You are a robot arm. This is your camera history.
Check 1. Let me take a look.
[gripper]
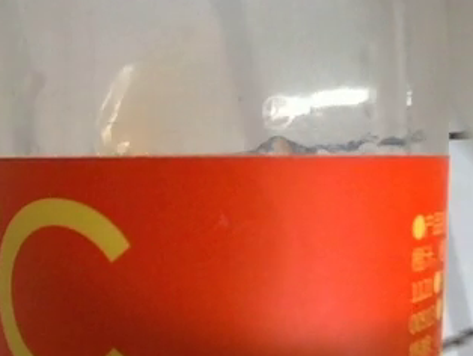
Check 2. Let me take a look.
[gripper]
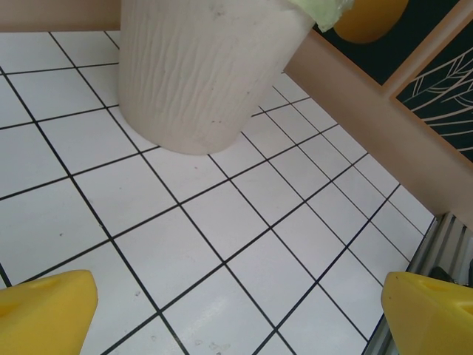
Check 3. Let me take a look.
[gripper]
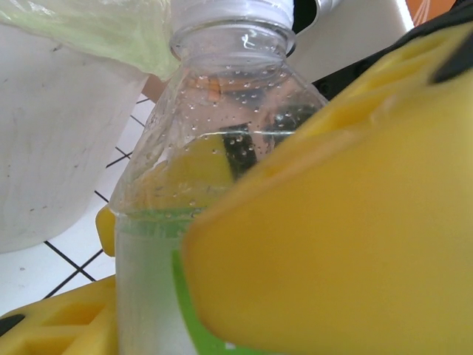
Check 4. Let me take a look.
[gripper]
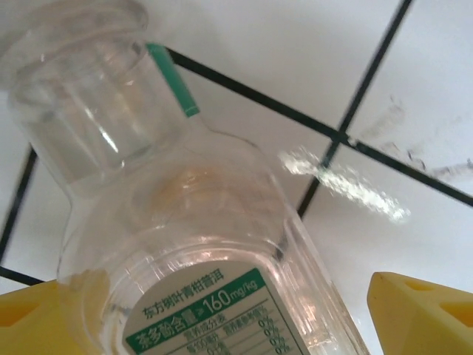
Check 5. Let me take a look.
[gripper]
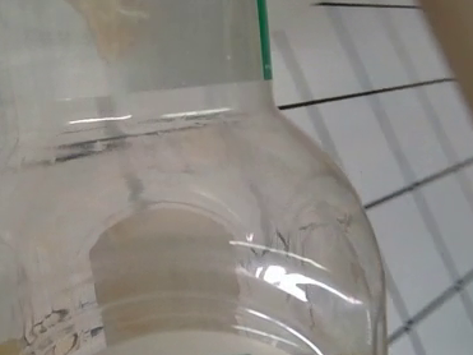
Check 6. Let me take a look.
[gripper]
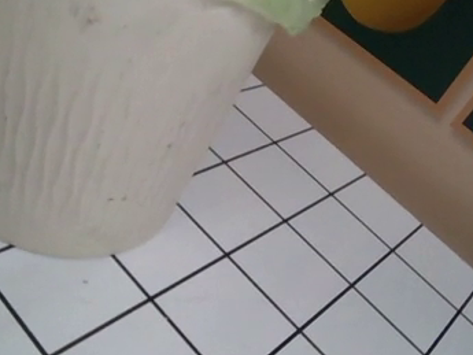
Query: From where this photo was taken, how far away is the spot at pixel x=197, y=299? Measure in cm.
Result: roughly 47.2 cm
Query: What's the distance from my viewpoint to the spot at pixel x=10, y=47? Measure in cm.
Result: roughly 31.8 cm
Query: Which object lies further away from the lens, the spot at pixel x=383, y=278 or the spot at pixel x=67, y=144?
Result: the spot at pixel x=383, y=278
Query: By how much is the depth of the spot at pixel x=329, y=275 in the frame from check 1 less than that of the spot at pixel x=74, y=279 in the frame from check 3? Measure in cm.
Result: 27.4 cm
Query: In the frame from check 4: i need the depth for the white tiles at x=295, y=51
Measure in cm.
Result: roughly 10.4 cm
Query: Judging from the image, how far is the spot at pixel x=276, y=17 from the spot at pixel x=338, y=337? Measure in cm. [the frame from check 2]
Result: roughly 38.8 cm
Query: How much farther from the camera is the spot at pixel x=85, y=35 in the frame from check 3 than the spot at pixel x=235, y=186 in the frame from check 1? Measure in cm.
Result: 11.9 cm
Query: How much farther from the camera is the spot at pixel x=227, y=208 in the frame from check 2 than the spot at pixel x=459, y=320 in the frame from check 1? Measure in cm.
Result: 13.5 cm
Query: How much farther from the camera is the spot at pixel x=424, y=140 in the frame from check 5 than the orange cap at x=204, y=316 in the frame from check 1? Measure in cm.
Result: 49.6 cm
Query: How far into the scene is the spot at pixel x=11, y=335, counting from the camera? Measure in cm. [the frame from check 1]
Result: roughly 5.8 cm
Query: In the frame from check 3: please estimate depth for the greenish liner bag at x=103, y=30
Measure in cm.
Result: roughly 17.6 cm
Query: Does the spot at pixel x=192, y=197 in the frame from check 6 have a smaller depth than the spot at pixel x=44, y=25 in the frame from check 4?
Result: no
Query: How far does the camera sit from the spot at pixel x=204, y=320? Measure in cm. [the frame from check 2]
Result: roughly 32.5 cm
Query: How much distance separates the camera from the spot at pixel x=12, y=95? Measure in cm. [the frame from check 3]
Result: roughly 18.0 cm
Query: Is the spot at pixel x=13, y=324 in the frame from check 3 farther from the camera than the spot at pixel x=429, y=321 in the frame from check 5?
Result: no
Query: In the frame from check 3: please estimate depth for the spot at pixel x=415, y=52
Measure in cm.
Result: roughly 6.0 cm
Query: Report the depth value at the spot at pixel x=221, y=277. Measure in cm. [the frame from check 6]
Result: roughly 50.2 cm
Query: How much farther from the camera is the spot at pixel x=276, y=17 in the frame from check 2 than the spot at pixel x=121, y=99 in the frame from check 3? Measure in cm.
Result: 4.6 cm
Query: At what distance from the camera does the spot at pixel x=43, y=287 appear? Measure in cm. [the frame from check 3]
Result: roughly 30.9 cm
